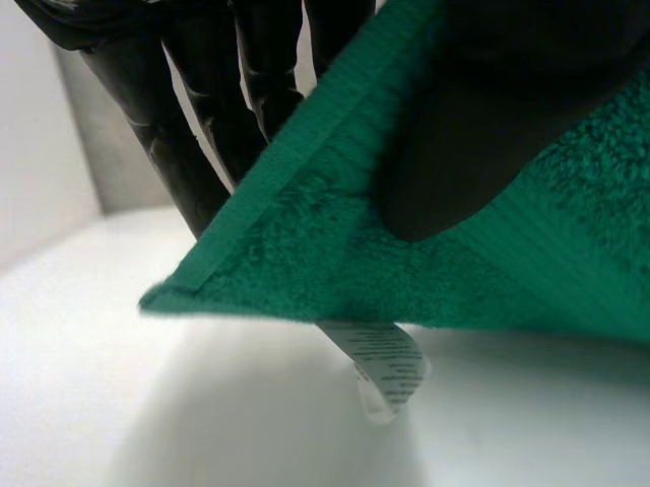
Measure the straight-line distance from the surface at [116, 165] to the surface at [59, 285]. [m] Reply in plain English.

Approximately 0.307 metres.

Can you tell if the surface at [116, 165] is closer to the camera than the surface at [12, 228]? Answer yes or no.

No.

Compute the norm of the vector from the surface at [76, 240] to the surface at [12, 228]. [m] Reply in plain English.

Just about 0.077 metres.

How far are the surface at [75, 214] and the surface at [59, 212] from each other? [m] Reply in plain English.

Roughly 0.032 metres in a straight line.

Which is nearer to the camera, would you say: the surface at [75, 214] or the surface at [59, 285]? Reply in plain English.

The surface at [59, 285] is in front.

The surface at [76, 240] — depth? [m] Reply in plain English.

About 0.524 metres from the camera.

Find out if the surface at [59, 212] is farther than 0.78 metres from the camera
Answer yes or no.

No.

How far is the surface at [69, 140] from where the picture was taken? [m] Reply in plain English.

Maybe 0.579 metres.

